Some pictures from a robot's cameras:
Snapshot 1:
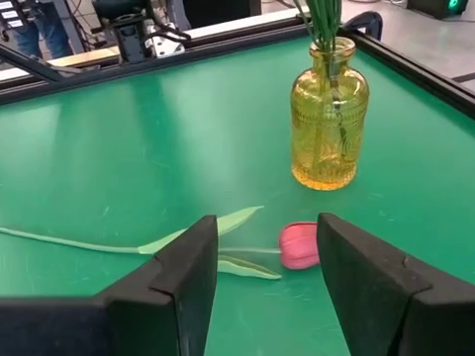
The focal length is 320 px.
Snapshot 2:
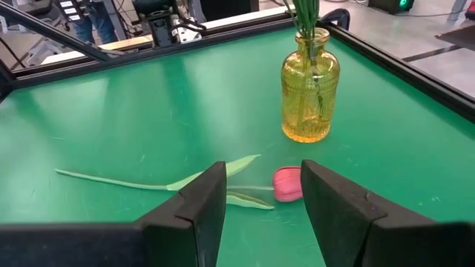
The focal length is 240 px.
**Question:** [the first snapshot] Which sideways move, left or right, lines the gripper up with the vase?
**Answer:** Right

